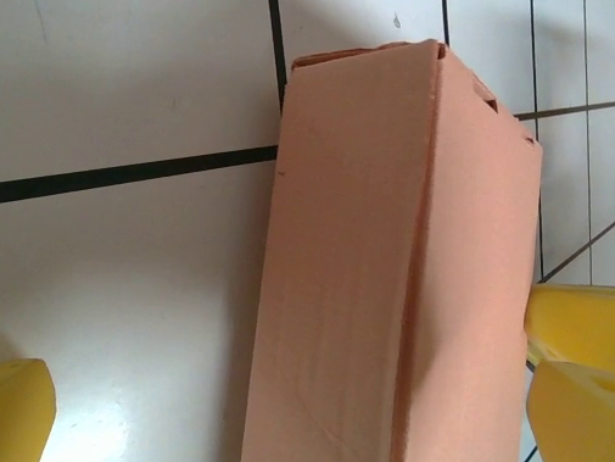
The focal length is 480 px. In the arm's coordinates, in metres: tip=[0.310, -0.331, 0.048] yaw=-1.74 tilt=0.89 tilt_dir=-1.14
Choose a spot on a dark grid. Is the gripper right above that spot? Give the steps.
Dark grid: pixel (79, 181)
Where the gripper would land: (183, 344)
Error right in the image ~ -0.026 m
Error up in the image ~ 0.039 m
Image right, in the arm's axes = (cos(yaw), sin(yaw)) = (cos(-1.74), sin(-1.74)) = (-0.168, -0.986)
Image up, in the arm's axes = (-sin(yaw), cos(yaw)) = (0.986, -0.168)
Move = error right * image right + error up * image up = -0.026 * (-0.168, -0.986) + 0.039 * (0.986, -0.168) = (0.043, 0.019) m
Goal = tip + move = (0.310, -0.331) + (0.043, 0.019) = (0.353, -0.312) m
Distance to move = sqrt(0.043**2 + 0.019**2) = 0.047 m
Lined up (within 0.02 m)? 0.047 >= 0.02, so no
